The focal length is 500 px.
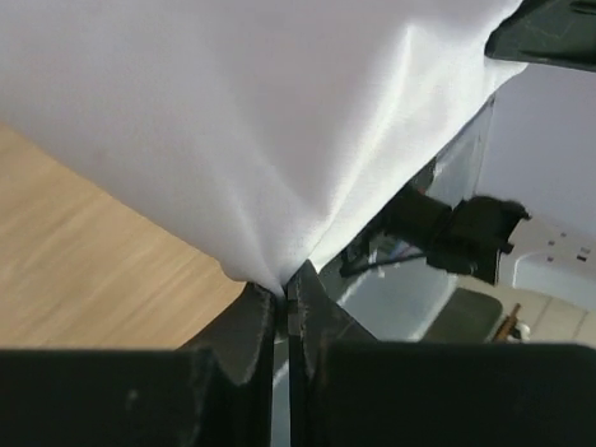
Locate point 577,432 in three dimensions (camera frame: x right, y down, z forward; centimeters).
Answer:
(1.7, 1.3, 3.1)

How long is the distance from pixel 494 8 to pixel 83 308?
263 mm

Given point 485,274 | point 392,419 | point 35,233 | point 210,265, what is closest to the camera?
point 392,419

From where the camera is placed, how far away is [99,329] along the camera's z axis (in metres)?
0.312

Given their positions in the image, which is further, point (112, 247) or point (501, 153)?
point (501, 153)

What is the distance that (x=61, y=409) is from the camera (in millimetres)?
31

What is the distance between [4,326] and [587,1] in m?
0.309

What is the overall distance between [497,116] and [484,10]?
65.4 cm

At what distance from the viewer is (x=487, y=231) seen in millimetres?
515

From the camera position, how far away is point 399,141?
18.2cm

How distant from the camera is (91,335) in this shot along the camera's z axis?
1.010ft

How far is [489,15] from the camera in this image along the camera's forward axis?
0.618 feet

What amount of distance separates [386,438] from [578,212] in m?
0.887

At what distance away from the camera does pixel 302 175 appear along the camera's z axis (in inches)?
5.62

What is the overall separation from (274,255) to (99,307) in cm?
21.0

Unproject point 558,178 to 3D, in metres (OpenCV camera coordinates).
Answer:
(0.412, -0.071, 0.785)

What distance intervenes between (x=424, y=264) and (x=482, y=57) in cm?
66.3

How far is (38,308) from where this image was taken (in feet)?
0.881

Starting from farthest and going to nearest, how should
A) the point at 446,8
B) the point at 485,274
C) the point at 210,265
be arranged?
the point at 485,274 > the point at 210,265 > the point at 446,8

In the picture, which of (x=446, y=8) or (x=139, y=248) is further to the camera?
(x=139, y=248)

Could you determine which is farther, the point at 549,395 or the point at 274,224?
the point at 274,224

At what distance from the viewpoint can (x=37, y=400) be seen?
0.032 meters

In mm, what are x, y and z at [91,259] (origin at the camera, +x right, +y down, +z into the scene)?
(-117, 20, 283)
